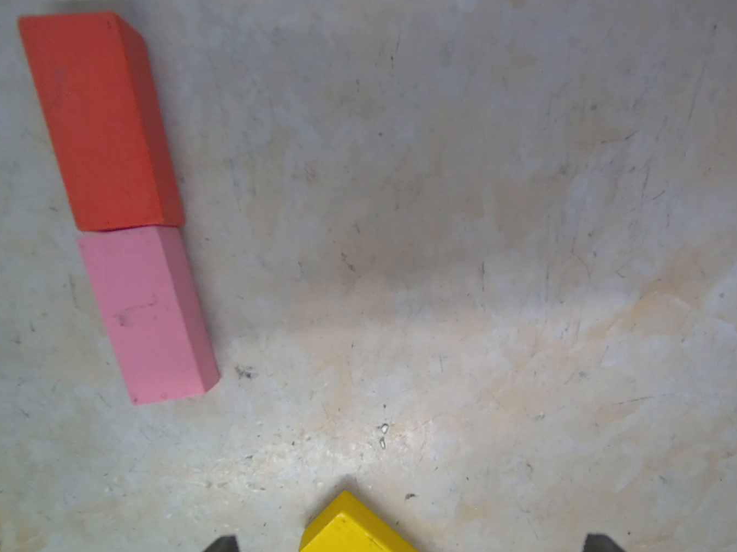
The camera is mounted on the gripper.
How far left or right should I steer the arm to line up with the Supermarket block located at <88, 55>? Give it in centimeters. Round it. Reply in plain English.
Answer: Measured sideways from the fingers, the position of the Supermarket block located at <88, 55> is 10 cm to the left.
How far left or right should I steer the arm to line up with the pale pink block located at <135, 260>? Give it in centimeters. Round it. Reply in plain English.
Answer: Measured sideways from the fingers, the position of the pale pink block located at <135, 260> is 10 cm to the left.
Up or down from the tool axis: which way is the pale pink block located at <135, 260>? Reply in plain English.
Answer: In the gripper's own frame, pointing straight at the pale pink block located at <135, 260> requires the gripper to move up.
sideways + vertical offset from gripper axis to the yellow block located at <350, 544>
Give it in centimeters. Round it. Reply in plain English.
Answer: The in-plane displacement from the gripper axis to the yellow block located at <350, 544> amounts to 3 cm to the left and 6 cm down.
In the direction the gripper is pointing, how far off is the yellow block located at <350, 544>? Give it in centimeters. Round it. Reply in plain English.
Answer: The forward offset of the yellow block located at <350, 544> from the gripper's fingertips along the approach axis is 4 cm.
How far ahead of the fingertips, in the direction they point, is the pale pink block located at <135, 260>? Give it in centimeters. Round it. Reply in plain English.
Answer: The approach-axis offset between the TCP and the pale pink block located at <135, 260> is 6 cm.
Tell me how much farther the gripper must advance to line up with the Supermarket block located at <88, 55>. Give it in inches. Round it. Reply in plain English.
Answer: The fingertips would draw even with the Supermarket block located at <88, 55> after a forward move of 3 in.
